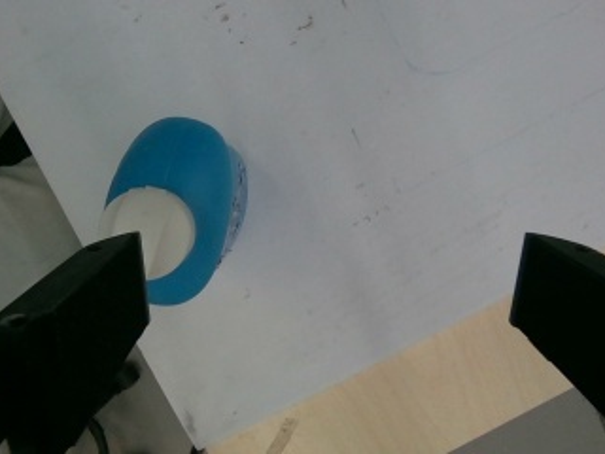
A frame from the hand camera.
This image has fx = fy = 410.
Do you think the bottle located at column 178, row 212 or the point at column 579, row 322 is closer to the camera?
the point at column 579, row 322
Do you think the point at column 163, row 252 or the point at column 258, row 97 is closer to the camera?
the point at column 163, row 252
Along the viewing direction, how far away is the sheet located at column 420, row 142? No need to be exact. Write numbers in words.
thirty-four centimetres
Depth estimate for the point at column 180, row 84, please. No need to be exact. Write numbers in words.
thirty-two centimetres
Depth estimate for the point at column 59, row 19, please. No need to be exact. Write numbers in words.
thirty-one centimetres
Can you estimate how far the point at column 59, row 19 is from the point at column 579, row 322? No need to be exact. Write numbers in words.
thirty-eight centimetres
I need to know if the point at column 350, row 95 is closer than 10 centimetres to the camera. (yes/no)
no
